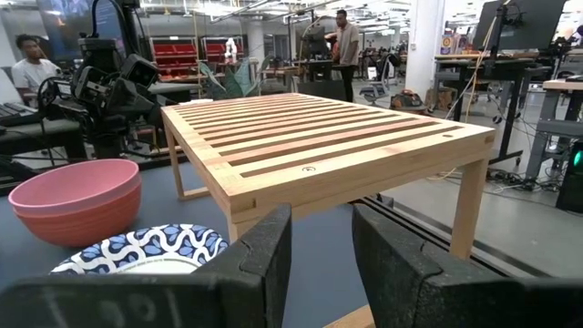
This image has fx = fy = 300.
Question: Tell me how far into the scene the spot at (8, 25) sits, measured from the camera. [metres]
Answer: 3.08

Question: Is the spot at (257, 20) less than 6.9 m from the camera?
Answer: Yes

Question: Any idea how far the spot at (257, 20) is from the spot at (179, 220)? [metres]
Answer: 4.31

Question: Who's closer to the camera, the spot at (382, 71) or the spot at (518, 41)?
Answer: spot at (518, 41)

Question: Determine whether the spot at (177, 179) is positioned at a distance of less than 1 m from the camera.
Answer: Yes

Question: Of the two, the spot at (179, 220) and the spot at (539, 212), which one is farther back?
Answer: spot at (539, 212)

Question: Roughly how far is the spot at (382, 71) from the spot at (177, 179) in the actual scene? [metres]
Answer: 4.37

